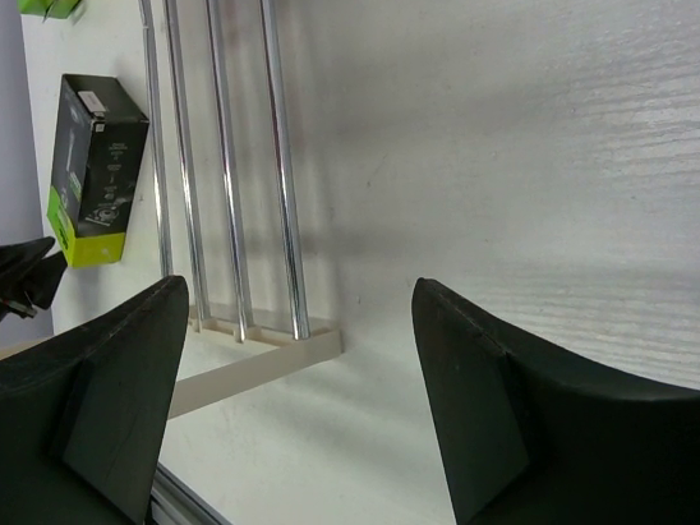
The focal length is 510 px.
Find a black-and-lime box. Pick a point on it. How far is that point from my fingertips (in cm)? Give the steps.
Where the fingertips would meet: at (290, 280), depth ≈ 14.9 cm
Black-and-lime box: at (102, 128), depth ≈ 45.1 cm
Forward = object depth − fingertip depth = 45.1 − 14.9 = 30.2 cm
Right of the fingertips ≈ -17.5 cm
Down from the fingertips ≈ -9.8 cm
Straight-line distance = √(forward² + right² + down²) = √(30.2² + (-17.5)² + (-9.8)²) = 36.3 cm
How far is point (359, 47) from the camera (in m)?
0.272
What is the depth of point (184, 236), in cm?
44.2
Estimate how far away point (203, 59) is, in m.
0.393
